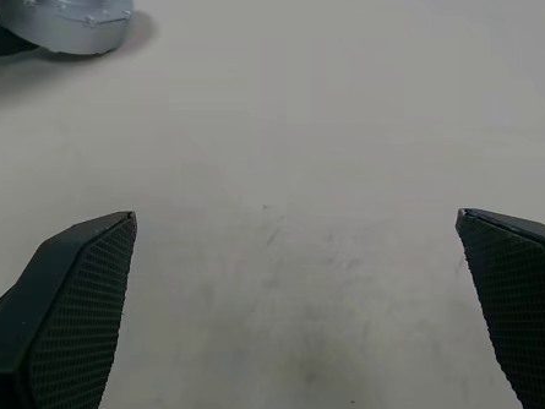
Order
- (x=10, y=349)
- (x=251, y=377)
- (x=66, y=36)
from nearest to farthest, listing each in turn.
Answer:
(x=10, y=349)
(x=251, y=377)
(x=66, y=36)

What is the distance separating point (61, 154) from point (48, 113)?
3.9cm

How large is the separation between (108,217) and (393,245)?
122 millimetres

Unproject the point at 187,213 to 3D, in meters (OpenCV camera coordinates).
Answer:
(-0.034, 0.004, 0.196)

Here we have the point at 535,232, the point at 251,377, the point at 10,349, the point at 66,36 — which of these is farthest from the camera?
the point at 66,36

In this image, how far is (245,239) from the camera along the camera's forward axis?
188 millimetres

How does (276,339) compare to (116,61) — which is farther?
(116,61)

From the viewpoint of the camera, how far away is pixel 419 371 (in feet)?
0.496

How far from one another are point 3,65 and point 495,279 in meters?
0.299

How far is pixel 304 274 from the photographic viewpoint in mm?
178

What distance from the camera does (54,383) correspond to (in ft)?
0.206

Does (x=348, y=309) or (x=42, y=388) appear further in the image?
(x=348, y=309)

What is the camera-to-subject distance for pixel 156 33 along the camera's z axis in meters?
0.310

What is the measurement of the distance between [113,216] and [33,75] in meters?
0.225

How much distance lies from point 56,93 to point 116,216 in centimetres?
20.1

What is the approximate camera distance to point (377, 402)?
14.5cm

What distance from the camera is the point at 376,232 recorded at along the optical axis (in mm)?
192

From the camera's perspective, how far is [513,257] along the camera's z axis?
85 millimetres

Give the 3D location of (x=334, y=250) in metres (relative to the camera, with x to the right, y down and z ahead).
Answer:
(0.024, 0.017, 0.186)

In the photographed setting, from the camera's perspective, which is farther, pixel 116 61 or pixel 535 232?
pixel 116 61

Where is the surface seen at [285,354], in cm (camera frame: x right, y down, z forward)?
(0.4, 4.7, 15.6)

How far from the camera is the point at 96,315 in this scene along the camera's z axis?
3.07 inches

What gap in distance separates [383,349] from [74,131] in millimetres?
180
